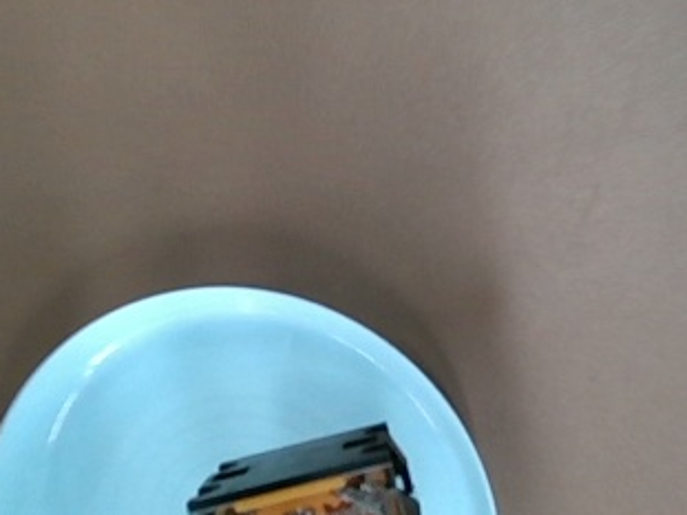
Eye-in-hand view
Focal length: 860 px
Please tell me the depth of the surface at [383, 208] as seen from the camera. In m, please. 0.297 m
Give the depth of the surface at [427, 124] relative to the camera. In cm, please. 29.2 cm
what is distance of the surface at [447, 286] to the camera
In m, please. 0.295 m
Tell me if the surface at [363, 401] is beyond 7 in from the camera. yes
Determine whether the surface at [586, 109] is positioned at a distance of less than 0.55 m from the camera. yes
